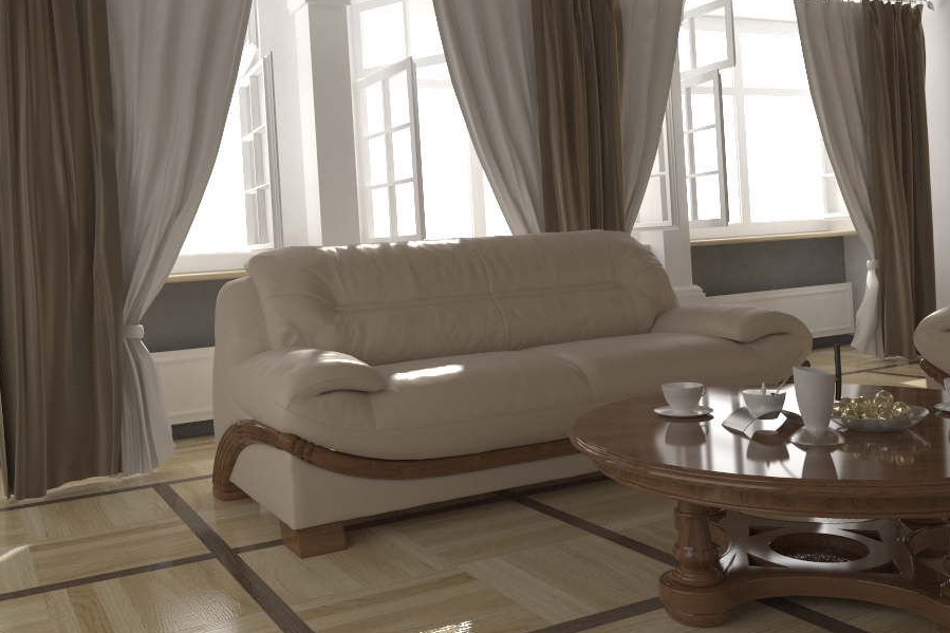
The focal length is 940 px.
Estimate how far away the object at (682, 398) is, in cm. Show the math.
Opposite edges: (661, 387), (703, 387)
Actual span ≈ 11.1 cm
Span in pixels = 703 - 661 = 42 px
Depth = focal length * actual span / span in pixels = 940 * 11.1 / 42 = 248.4 cm
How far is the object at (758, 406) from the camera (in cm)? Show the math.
Opposite edges: (722, 422), (785, 394)
Actual span ≈ 16.5 cm
Span in pixels = sqrt((785 - 722)^2 + (422 - 394)^2) = 69 px
Depth = focal length * actual span / span in pixels = 940 * 16.5 / 69 = 224.8 cm
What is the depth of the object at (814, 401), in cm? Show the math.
Opposite edges: (817, 369), (817, 446)
Actual span ≈ 17.1 cm
Span in pixels = 446 - 369 = 77 px
Depth = focal length * actual span / span in pixels = 940 * 17.1 / 77 = 208.8 cm
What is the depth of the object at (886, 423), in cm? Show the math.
Opposite edges: (833, 421), (926, 409)
Actual span ≈ 21.7 cm
Span in pixels = sqrt((926 - 833)^2 + (421 - 409)^2) = 94 px
Depth = focal length * actual span / span in pixels = 940 * 21.7 / 94 = 217.0 cm
